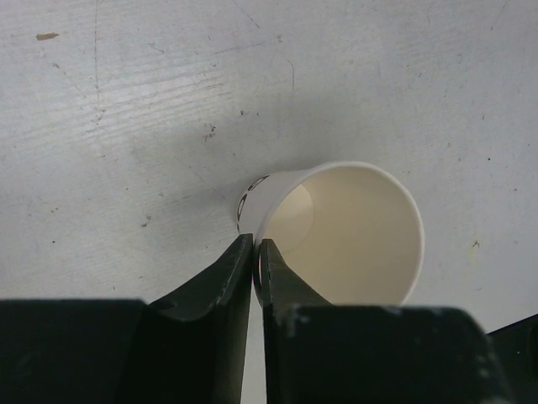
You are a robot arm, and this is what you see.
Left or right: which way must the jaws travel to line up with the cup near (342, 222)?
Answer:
right
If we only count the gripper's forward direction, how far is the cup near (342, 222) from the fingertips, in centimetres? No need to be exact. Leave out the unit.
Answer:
5
